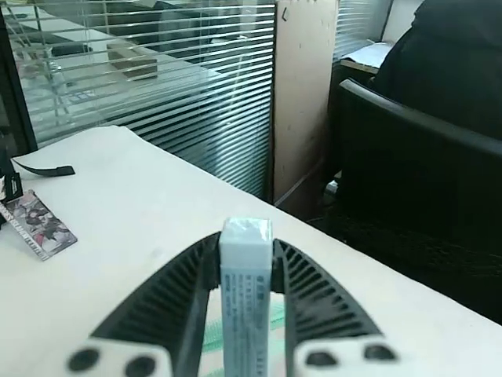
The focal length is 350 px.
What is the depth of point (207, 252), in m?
0.119
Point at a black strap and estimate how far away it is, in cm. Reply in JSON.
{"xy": [61, 171], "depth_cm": 59.3}
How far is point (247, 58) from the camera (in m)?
1.077
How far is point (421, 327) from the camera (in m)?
0.429
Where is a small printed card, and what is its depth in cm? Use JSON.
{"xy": [39, 223], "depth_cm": 47.0}
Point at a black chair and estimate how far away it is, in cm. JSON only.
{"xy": [408, 157], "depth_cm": 61.0}
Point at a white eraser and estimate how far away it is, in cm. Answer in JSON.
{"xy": [245, 302], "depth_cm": 12.3}
